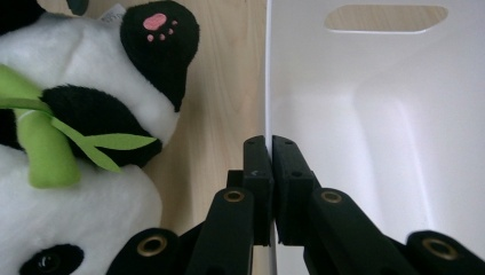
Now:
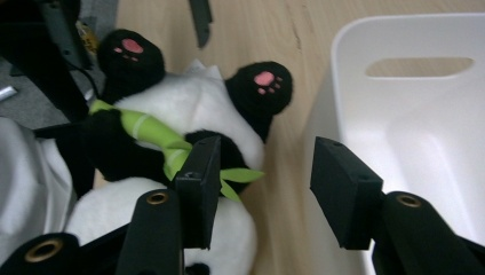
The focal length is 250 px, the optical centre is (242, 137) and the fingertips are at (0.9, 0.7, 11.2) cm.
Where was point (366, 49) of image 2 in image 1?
out of view
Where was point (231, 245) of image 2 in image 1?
[111, 223]
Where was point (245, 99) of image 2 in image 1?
[132, 48]
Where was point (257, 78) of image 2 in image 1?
[147, 21]
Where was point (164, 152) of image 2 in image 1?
[14, 112]
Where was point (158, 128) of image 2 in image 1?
[9, 82]
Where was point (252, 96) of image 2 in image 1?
[139, 45]
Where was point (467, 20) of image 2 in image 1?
out of view
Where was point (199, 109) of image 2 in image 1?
[75, 60]
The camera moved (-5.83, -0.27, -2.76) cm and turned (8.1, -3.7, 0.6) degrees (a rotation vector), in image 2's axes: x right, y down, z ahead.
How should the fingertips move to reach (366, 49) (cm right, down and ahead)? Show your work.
Match in image 1: out of view, so can't triangulate
Depth ~ 19.4 cm
Right of the camera ~ 9.8 cm
Down from the camera ~ -6.9 cm
From the fingertips = (right, down, depth) - fingertips = (9.8, -6.9, 19.4) - (0.9, 0.7, 11.2) = (8.9, -7.6, 8.2) cm
Is that point where the fingertips would close? no
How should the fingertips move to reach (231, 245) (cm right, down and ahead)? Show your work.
Match in image 1: (111, 223)
Lens distortion: small
Without the rotation = (111, 223) rotated by (-8.1, 3.7, -0.6) degrees = (125, 263)
Parallax in x = 125 - 231 = -106 px
Pixels from centre = 125 - 242 = -117 px
Depth = (focal length * move right - pixels from centre * move ahead) / parallax = (250 * (-5.83) - (-117) * (-2.76)) / (-106) = (-1457.5 - 322.92) / (-106) = -1780.42 / (-106) = 16.8 cm
Right of the camera = (x - centre x) * depth / focal length = (231 - 242) * 16.8 / 250 = -0.7 cm
Down from the camera = (y - centre y) * depth / focal length = (245 - 137) * 16.8 / 250 = 7.3 cm
From the fingertips = (right, down, depth) - fingertips = (-0.7, 7.3, 16.8) - (0.9, 0.7, 11.2) = (-1.6, 6.6, 5.6) cm
Is that point where the fingertips would close? no
